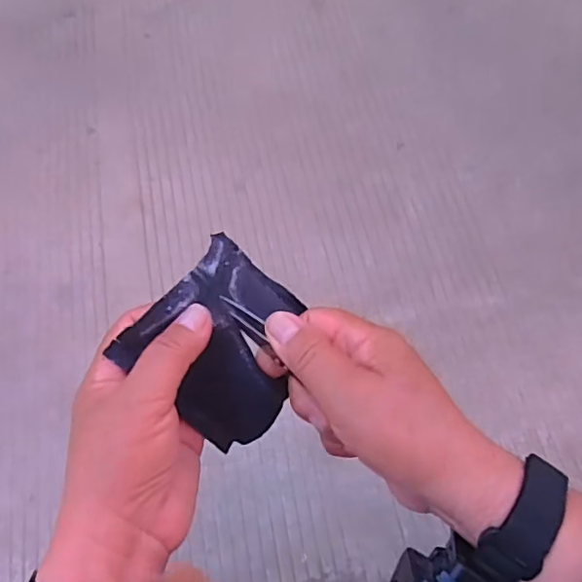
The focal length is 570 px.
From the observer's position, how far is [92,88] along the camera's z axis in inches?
49.02

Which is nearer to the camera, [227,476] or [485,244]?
[227,476]

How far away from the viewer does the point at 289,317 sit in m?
0.305

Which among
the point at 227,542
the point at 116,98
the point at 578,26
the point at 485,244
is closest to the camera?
the point at 227,542

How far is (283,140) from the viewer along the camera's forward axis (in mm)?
1214

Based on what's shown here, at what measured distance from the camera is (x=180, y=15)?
138.3cm

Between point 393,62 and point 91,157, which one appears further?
point 393,62

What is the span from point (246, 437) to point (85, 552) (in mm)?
116

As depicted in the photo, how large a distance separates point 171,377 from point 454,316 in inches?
31.52

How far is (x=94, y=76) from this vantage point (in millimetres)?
1268

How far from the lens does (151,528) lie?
0.933 ft

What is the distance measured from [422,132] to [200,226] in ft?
1.664

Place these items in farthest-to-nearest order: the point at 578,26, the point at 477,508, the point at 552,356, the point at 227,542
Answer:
the point at 578,26 > the point at 552,356 > the point at 227,542 > the point at 477,508

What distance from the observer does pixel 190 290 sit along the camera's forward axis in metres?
0.317

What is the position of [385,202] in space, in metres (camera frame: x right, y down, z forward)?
(0.189, -0.175, 1.135)

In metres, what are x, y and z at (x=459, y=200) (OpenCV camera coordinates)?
(0.335, -0.181, 1.134)

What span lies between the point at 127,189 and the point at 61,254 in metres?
0.185

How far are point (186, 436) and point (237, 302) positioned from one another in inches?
3.56

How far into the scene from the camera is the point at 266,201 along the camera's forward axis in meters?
1.137

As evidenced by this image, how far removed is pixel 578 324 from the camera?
1.025 m

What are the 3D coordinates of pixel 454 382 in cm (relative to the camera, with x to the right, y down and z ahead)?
(27.7, 15.5, 96.5)

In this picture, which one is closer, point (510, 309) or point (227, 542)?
point (227, 542)

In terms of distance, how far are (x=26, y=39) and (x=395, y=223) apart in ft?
3.219
